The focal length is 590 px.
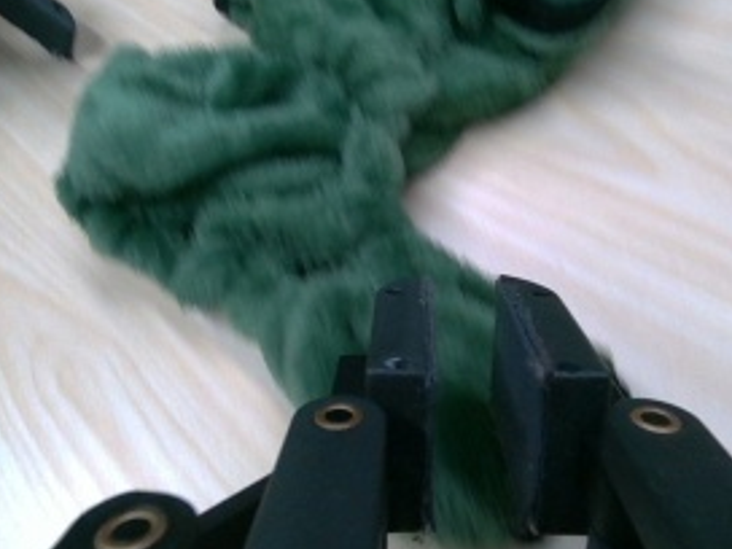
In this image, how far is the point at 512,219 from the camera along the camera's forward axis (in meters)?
0.180

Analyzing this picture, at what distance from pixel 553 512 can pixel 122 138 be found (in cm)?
14.1

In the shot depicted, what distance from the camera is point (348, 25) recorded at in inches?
7.08

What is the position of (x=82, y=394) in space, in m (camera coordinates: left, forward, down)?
(0.081, 0.171, 0.034)

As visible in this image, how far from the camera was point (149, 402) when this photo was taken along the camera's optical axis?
0.166 metres

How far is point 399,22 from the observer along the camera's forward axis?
0.596 feet

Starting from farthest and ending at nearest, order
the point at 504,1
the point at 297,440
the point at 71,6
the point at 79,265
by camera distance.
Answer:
the point at 71,6
the point at 79,265
the point at 504,1
the point at 297,440

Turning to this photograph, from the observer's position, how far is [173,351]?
0.174 meters

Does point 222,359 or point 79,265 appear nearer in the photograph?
point 222,359

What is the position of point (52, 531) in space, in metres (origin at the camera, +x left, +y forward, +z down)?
(0.078, 0.150, 0.064)

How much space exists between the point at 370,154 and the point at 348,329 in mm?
54

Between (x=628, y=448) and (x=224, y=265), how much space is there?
125 millimetres

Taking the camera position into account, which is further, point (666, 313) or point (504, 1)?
point (504, 1)

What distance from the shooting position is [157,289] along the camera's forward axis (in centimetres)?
18.8

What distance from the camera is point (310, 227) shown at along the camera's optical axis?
0.161 meters

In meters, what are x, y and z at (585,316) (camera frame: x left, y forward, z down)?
(-0.061, 0.158, 0.012)

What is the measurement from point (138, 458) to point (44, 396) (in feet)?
0.126

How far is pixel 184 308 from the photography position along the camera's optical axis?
0.172m

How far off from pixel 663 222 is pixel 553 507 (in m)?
0.125

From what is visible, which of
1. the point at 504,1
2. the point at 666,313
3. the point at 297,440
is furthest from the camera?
the point at 504,1

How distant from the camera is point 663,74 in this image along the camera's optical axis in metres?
0.205

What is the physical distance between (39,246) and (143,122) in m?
0.076

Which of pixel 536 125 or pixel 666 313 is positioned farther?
pixel 536 125
